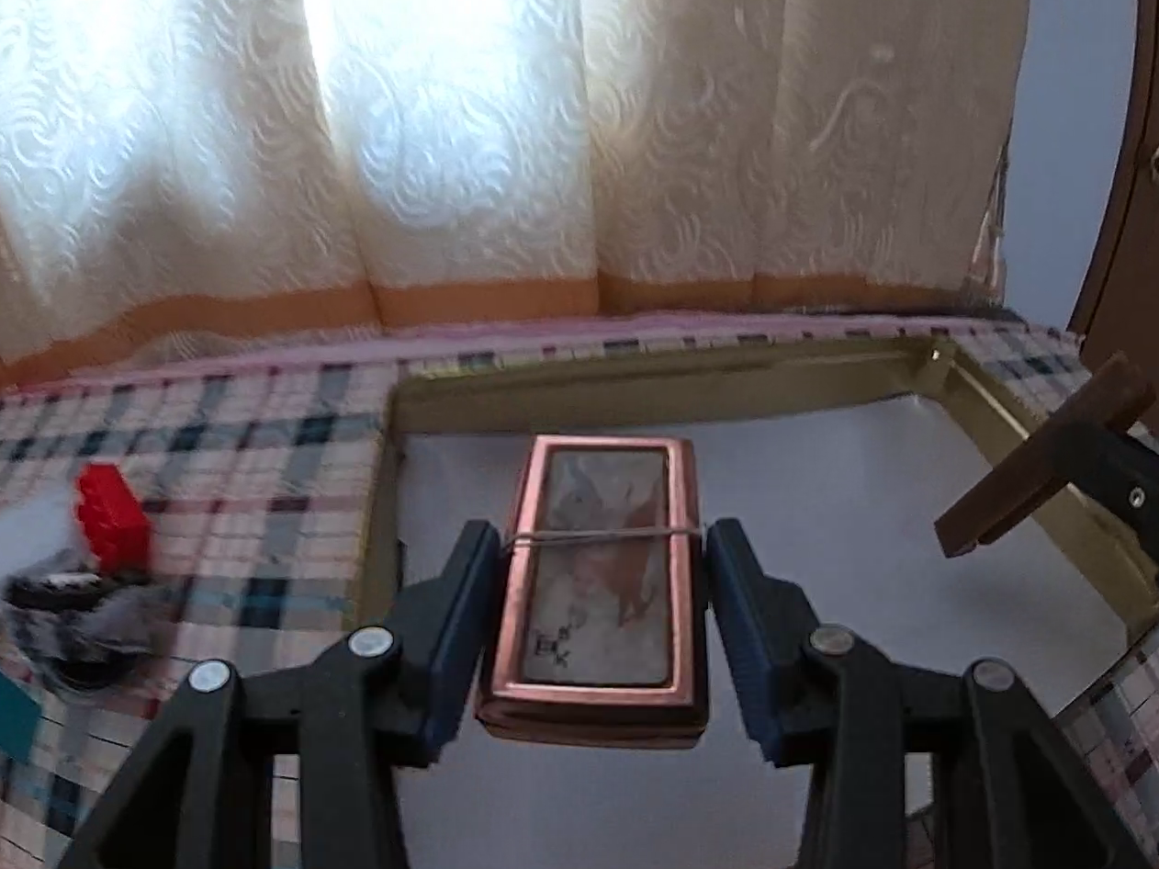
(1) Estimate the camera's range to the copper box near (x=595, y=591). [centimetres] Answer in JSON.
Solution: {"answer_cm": 10.0}
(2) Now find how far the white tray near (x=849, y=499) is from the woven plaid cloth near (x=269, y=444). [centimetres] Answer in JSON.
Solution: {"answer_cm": 28.5}
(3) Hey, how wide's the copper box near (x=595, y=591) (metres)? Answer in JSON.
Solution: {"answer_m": 0.035}
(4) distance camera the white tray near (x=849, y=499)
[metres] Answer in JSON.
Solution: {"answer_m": 0.231}
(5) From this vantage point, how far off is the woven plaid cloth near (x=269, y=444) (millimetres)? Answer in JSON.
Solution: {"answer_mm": 255}
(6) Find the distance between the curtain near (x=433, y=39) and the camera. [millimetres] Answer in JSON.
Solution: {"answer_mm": 231}
